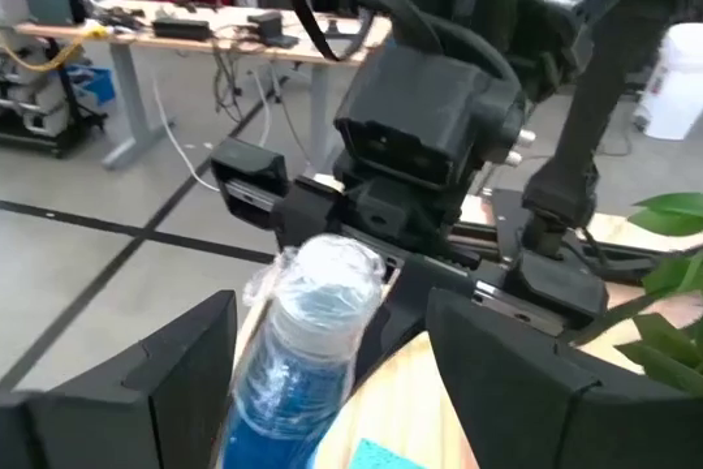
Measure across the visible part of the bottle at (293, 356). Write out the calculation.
Real span ≈ 3.6 cm
Endpoints: (255, 340), (352, 382)
Span in the image = √((352 - 255)² + (382 - 340)²) = 106 px
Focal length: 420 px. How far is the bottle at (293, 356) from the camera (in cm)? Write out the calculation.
Depth = focal length × real span / span in the image = 420 × 3.6 / 106 = 14.3 cm
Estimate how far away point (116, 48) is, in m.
2.487
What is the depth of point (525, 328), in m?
0.080
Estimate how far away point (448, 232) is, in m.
0.194
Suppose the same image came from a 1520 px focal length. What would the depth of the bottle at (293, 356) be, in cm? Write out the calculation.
Depth = focal length × real span / span in the image = 1520 × 3.6 / 106 = 51.6 cm
